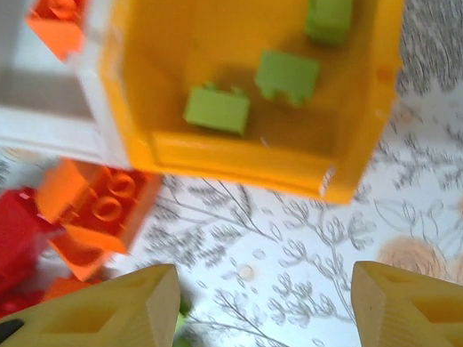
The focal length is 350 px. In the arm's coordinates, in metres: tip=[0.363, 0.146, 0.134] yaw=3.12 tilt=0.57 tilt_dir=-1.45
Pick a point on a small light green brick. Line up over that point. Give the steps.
Small light green brick: pixel (211, 108)
Going straight down, the gripper lands at: (281, 230)
Offset right in the picture ≈ -0.034 m
Offset up in the picture ≈ 0.067 m
Picture right, in the arm's axes = (cos(yaw), sin(yaw)) = (cos(3.12), sin(3.12)) = (-1.000, 0.022)
Picture up, in the arm's axes = (-sin(yaw), cos(yaw)) = (-0.022, -1.000)
Move = offset right × picture right + offset up × picture up = -0.034 × (-1.000, 0.022) + 0.067 × (-0.022, -1.000) = (0.033, -0.068) m
New position = tip + move = (0.363, 0.146) + (0.033, -0.068) = (0.396, 0.078) m
Distance to move = √(0.033² + (-0.068)²) = 0.076 m
Lined up already (within 0.02 m)? 0.076 ≥ 0.02, so no
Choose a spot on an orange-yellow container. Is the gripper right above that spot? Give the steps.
Orange-yellow container: pixel (206, 0)
Going straight down, the gripper lands at: (281, 230)
Offset right in the picture ≈ -0.045 m
Offset up in the picture ≈ 0.146 m
Picture right, in the arm's axes = (cos(yaw), sin(yaw)) = (cos(3.12), sin(3.12)) = (-1.000, 0.022)
Picture up, in the arm's axes = (-sin(yaw), cos(yaw)) = (-0.022, -1.000)
Move = offset right × picture right + offset up × picture up = -0.045 × (-1.000, 0.022) + 0.146 × (-0.022, -1.000) = (0.042, -0.147) m
New position = tip + move = (0.363, 0.146) + (0.042, -0.147) = (0.405, -0.001) m
Distance to move = √(0.042² + (-0.147)²) = 0.153 m
Lined up (within 0.02 m)? 0.153 ≥ 0.02, so no
